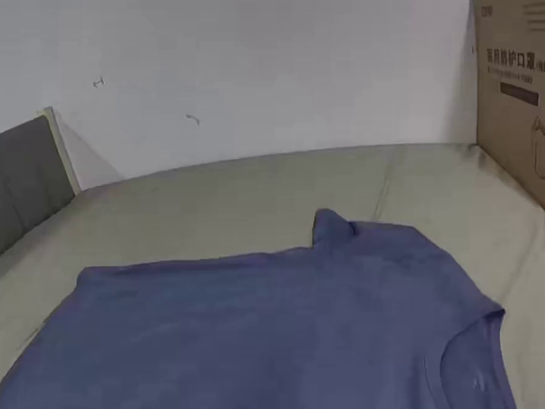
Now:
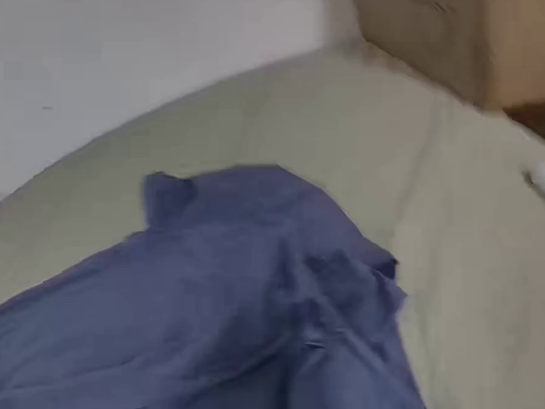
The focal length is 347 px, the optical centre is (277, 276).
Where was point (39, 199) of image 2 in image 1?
[167, 193]
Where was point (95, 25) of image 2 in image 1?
[258, 61]
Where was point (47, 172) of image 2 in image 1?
[171, 172]
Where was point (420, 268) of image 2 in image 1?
[516, 327]
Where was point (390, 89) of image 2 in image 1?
[499, 196]
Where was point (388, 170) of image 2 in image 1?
[497, 258]
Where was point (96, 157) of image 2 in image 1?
[231, 176]
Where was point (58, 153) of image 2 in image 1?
[185, 159]
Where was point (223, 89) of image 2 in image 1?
[354, 155]
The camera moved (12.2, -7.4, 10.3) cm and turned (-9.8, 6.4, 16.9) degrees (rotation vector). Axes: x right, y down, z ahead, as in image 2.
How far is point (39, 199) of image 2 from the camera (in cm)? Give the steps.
In image 1: (167, 193)
Lens distortion: too large to triangulate
Estimated depth: about 73.5 cm
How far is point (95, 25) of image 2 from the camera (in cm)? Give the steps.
In image 1: (258, 61)
Lens distortion: too large to triangulate
Estimated depth: about 68.8 cm
